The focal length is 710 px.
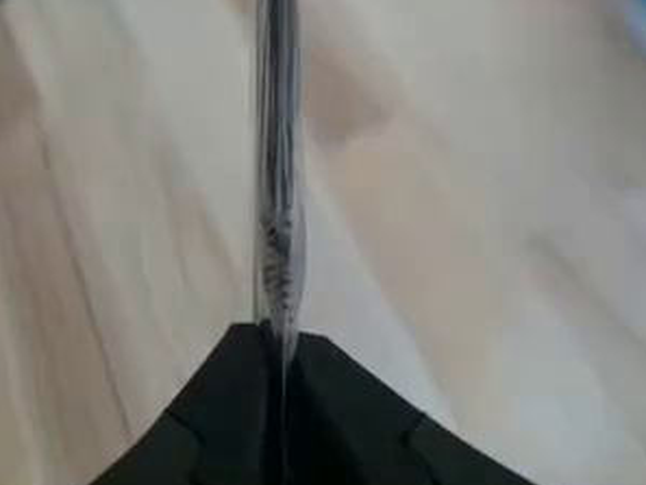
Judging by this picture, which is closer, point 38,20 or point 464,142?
point 464,142

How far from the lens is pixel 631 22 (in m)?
0.27

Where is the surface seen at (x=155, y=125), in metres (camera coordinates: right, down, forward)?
(-0.070, -0.049, 0.285)

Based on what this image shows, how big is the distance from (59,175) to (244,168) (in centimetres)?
7.9

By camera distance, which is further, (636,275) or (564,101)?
(564,101)

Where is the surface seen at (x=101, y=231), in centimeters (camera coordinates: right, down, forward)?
(-8.7, -0.4, 26.6)

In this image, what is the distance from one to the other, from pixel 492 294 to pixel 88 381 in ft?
0.46

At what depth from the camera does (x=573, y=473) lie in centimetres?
21.5

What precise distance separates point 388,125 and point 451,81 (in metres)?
0.03

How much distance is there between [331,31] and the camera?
29.2 cm

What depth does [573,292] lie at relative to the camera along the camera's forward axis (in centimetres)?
23.7

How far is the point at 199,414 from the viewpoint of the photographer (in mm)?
72

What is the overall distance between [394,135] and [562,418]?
0.366ft

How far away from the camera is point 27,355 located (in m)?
0.25

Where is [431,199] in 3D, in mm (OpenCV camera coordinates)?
(37, -15, 256)

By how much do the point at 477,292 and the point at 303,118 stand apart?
94 millimetres

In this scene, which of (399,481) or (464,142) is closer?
(399,481)

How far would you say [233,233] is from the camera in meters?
0.26

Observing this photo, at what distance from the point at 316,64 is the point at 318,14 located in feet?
0.09

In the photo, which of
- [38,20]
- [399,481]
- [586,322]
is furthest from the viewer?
[38,20]

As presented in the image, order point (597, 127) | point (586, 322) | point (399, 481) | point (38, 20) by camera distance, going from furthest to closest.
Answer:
point (38, 20) → point (597, 127) → point (586, 322) → point (399, 481)

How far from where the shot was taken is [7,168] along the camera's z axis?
285mm

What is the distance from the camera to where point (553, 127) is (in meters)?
0.26
